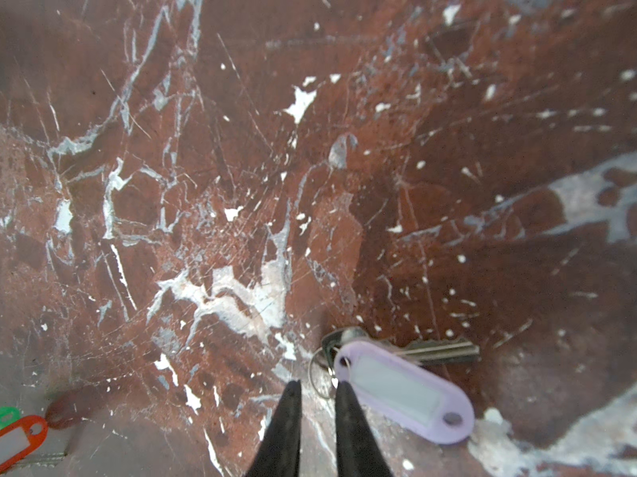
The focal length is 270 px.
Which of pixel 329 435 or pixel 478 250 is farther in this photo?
pixel 329 435

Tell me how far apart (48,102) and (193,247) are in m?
0.12

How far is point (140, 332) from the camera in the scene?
5.69 inches

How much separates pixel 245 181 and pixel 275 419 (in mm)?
81

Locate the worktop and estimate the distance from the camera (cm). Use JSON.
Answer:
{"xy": [232, 165], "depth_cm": 11.2}

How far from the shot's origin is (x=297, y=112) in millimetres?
100

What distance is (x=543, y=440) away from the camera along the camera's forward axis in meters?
0.09

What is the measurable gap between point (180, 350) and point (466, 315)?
0.431ft

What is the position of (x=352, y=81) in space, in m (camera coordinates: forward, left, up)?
(0.092, -0.011, 0.050)

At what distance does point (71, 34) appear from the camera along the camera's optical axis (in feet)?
0.44

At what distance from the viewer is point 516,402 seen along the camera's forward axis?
0.09 meters

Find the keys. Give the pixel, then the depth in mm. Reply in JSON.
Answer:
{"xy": [401, 390], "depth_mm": 92}

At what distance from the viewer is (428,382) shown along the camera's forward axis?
0.296ft

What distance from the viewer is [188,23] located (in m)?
0.11

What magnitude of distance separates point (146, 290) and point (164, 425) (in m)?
0.07

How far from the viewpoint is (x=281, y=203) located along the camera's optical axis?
4.20 inches

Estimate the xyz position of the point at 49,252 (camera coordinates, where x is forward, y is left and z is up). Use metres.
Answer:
(0.164, 0.167, -0.008)

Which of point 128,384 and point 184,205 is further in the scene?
point 128,384

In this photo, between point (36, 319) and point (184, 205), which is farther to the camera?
point (36, 319)
